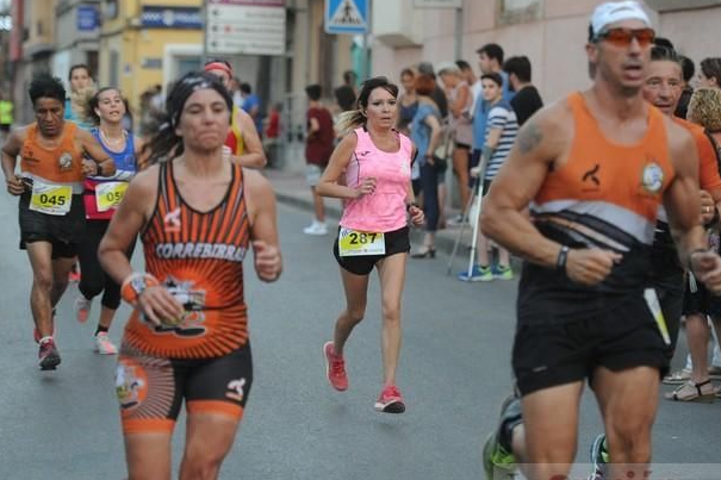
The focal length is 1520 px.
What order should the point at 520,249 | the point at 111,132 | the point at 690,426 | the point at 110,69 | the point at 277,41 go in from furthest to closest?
the point at 110,69
the point at 277,41
the point at 111,132
the point at 690,426
the point at 520,249

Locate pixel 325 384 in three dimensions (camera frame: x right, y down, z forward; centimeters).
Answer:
(-21, 89, 934)

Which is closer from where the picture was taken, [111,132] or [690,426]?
[690,426]

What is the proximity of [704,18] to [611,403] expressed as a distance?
11.3 meters

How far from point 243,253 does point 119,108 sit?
5.51m

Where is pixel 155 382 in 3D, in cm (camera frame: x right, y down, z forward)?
(-68, 48, 506)

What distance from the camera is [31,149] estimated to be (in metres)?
9.94

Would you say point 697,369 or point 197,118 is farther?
point 697,369

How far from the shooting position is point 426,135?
1684 cm

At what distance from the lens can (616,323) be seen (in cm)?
493

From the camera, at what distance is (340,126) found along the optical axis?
918cm

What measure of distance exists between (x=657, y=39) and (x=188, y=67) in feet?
131

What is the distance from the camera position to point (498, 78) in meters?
15.0

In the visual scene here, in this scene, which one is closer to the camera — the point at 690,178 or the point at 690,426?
the point at 690,178

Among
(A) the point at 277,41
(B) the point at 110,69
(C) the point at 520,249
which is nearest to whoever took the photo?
(C) the point at 520,249

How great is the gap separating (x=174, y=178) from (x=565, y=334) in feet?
4.68

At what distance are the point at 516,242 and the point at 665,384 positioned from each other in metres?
5.00

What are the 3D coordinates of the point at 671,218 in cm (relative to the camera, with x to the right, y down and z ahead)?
(106, -7, 517)

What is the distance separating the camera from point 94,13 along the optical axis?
5455cm

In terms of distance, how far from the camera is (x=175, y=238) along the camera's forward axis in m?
5.10

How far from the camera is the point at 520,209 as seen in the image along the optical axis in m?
4.95

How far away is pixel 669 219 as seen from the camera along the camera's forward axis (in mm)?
5210

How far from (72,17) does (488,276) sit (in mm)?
50528
